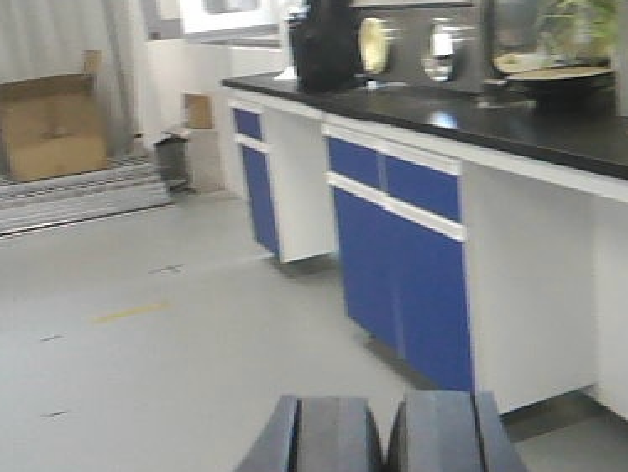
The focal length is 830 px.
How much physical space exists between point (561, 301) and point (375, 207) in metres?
0.541

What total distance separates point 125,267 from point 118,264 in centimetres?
8.2

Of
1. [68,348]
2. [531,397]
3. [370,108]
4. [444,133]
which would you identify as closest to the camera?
[444,133]

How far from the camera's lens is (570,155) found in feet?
4.179

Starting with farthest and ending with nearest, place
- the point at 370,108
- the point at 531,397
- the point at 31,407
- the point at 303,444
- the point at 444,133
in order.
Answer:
the point at 31,407
the point at 370,108
the point at 531,397
the point at 444,133
the point at 303,444

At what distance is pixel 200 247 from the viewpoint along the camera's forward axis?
373.1 cm

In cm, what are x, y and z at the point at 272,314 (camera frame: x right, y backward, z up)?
(-13.7, -280.4, -26.6)

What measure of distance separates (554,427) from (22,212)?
3207 mm

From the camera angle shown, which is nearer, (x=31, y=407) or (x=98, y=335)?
(x=31, y=407)

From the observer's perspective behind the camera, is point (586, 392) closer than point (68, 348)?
Yes

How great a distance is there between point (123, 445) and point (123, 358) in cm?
55.7

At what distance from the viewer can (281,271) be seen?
10.728 feet

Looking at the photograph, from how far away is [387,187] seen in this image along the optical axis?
2016 millimetres

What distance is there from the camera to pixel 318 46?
2398mm

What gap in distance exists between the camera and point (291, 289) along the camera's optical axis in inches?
119.34

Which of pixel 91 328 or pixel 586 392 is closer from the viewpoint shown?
pixel 586 392

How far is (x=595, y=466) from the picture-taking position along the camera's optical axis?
1722 millimetres

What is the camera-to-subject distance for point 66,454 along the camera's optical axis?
6.812ft

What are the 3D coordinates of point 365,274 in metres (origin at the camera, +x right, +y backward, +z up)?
(0.142, -2.290, -0.107)

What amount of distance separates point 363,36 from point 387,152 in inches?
19.31

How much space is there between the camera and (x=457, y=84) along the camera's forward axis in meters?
1.924

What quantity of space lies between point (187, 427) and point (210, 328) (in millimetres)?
673

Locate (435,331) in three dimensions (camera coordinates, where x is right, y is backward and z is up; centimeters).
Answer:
(28.9, -194.5, -22.7)
